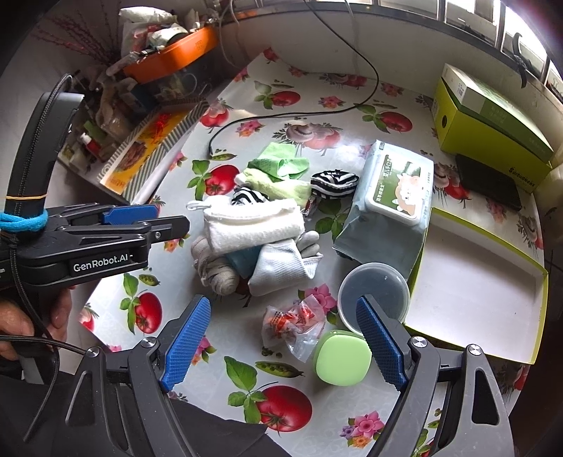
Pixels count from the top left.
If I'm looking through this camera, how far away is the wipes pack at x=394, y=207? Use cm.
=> 20.0 cm.
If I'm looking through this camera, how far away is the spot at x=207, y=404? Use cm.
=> 21.5 cm.
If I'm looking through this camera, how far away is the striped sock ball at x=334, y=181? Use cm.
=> 26.1 cm.
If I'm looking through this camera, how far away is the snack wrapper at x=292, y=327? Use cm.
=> 21.4 cm.
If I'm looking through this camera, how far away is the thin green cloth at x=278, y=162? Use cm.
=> 28.7 cm.
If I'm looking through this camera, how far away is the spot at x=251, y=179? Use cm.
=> 27.6 cm.
